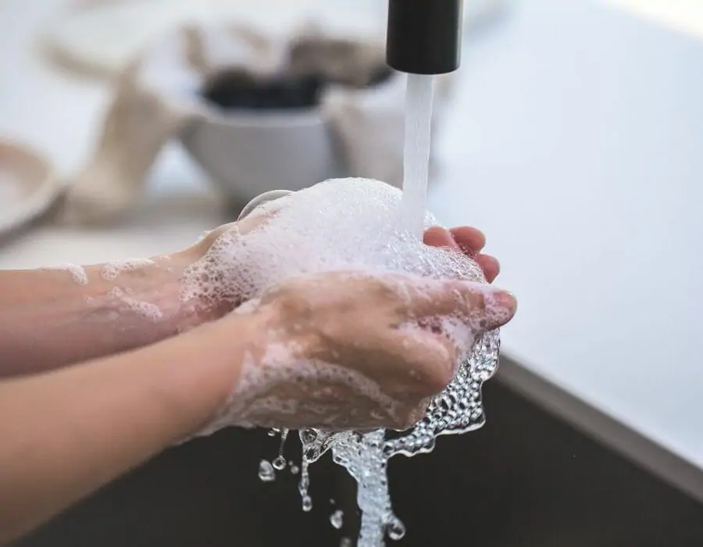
(1) How far from the camera would you say the white bowl is? [inches]
Solution: 41.2
(2) If you measured straight from the surface at (23,62) to the white bowl at (262,150) with a ruler, what would you get? [inches]
Solution: 18.7
(3) How far is the surface at (485,158) from the surface at (408,224)? [inches]
Solution: 16.6
(4) What is the distance between the camera and the surface at (408,224)? [inches]
Solution: 32.0
(5) Compare the surface at (542,208) with the surface at (23,62): which one is closer to the camera?
Solution: surface at (542,208)
